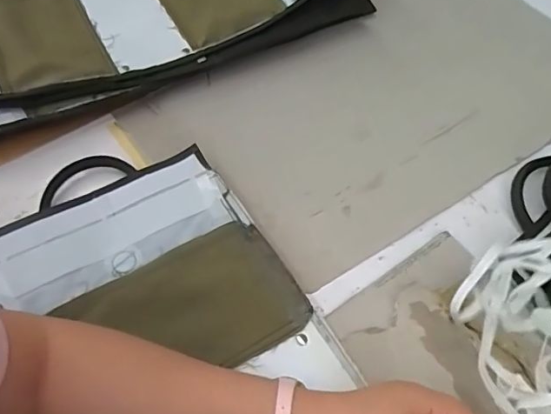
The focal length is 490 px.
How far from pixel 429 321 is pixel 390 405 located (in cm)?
12.1

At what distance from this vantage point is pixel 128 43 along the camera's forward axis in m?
0.560

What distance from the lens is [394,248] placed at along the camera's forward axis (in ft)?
1.569

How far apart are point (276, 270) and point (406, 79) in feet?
0.939

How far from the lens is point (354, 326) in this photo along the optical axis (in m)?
0.431

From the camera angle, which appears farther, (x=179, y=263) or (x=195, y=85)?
(x=195, y=85)

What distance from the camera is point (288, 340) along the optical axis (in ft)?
1.371

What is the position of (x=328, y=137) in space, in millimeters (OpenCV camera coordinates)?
(56, -76, 544)

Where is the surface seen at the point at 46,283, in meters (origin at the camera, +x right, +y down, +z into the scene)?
(-0.207, 0.069, 0.426)

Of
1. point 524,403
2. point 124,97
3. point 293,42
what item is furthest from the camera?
point 293,42

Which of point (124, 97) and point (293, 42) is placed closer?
point (124, 97)

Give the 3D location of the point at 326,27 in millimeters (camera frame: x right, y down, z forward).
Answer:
(61, -223, 617)

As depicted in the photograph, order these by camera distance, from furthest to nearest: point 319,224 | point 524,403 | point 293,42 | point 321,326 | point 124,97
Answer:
point 293,42 → point 124,97 → point 319,224 → point 321,326 → point 524,403

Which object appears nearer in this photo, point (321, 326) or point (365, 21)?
point (321, 326)

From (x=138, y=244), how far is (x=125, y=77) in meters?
0.197

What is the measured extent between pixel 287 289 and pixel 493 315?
0.162 meters

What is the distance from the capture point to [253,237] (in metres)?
0.465

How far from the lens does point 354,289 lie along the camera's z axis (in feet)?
1.489

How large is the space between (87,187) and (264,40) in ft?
0.889

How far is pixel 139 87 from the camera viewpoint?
1.775 ft

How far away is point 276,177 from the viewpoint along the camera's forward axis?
0.512 meters

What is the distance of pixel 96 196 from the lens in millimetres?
474

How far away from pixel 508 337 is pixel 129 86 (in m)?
0.445
